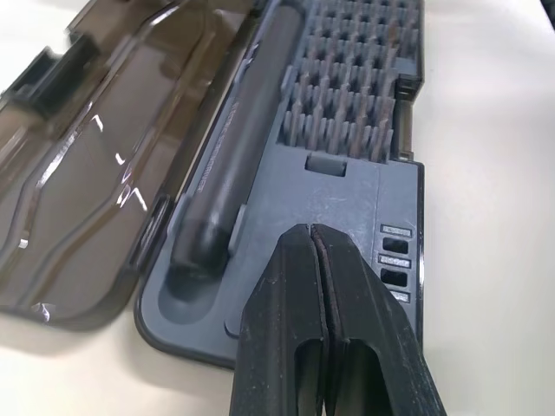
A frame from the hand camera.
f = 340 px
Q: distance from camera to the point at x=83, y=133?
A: The camera is 13.4 cm from the point at x=83, y=133.
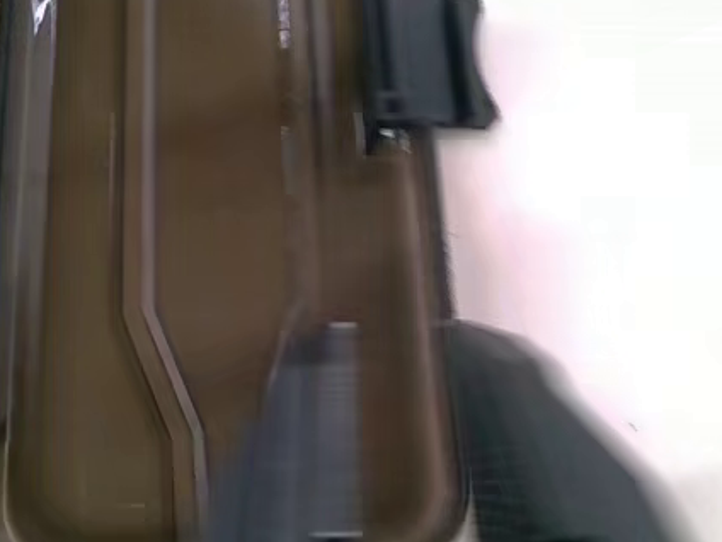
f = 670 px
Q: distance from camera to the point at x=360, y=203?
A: The camera is 12.7 cm from the point at x=360, y=203.
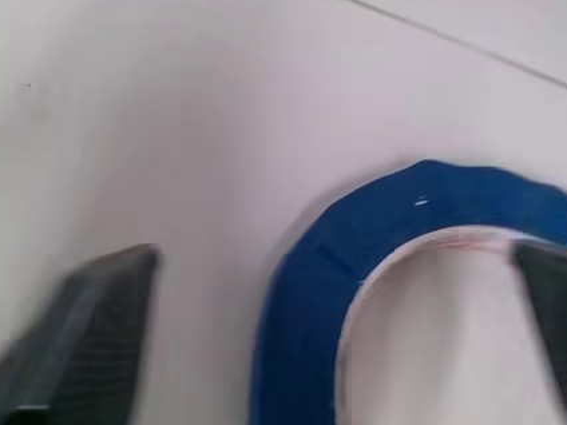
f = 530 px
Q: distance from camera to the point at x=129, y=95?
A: The camera is 14.2 cm from the point at x=129, y=95.
